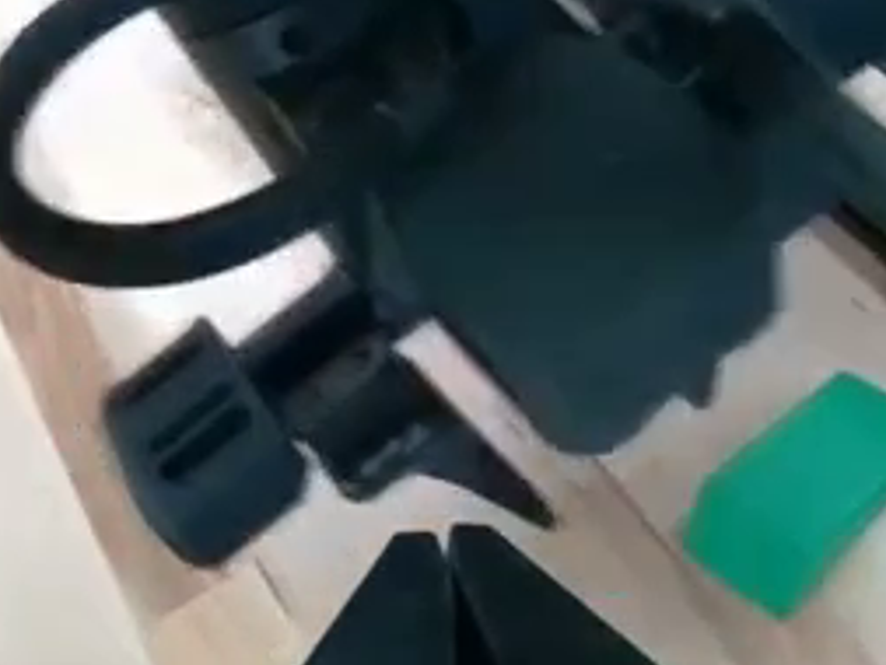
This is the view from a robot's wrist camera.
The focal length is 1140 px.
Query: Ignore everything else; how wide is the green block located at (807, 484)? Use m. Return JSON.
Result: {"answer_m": 0.033}
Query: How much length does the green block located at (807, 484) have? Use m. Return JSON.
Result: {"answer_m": 0.063}
